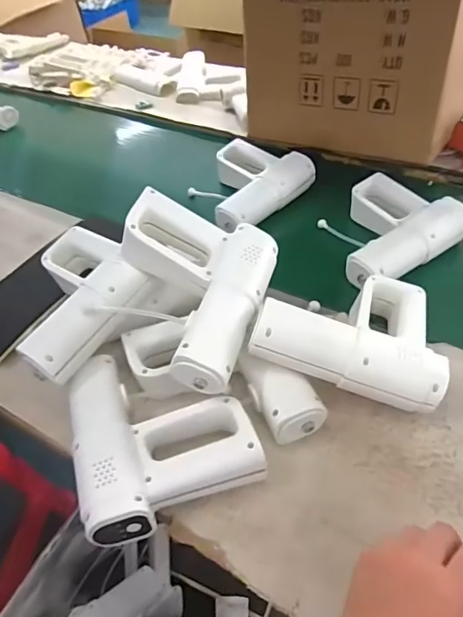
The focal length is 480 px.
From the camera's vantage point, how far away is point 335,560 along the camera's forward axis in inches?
17.57

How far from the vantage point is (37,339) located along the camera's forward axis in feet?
1.794

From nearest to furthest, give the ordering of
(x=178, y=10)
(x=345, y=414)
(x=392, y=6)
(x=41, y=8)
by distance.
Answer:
1. (x=345, y=414)
2. (x=392, y=6)
3. (x=178, y=10)
4. (x=41, y=8)

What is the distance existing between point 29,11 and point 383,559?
8.245ft

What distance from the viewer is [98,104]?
1.256m

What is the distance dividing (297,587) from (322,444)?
144 millimetres

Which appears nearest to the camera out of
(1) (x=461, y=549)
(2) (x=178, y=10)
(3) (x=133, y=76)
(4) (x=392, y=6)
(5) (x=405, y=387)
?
(1) (x=461, y=549)

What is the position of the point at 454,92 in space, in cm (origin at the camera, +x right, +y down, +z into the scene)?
(36.9, -35.7, 79.2)

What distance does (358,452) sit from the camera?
517 millimetres

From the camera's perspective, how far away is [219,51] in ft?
6.307

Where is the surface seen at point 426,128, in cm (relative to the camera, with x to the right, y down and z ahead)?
(32.4, -29.9, 79.5)

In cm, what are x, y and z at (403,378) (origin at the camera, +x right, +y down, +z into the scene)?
(17.7, 7.2, 49.3)

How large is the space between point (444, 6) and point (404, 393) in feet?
1.888

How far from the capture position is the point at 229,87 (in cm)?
112.6

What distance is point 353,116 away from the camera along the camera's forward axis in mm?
834

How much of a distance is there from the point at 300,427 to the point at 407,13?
632 mm

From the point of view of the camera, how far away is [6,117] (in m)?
1.238

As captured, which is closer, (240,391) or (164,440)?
(164,440)

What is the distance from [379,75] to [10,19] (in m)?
1.934

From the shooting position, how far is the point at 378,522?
1.533 feet

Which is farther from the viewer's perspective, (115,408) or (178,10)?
(178,10)

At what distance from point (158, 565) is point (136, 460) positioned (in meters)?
0.627

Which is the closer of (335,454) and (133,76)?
(335,454)
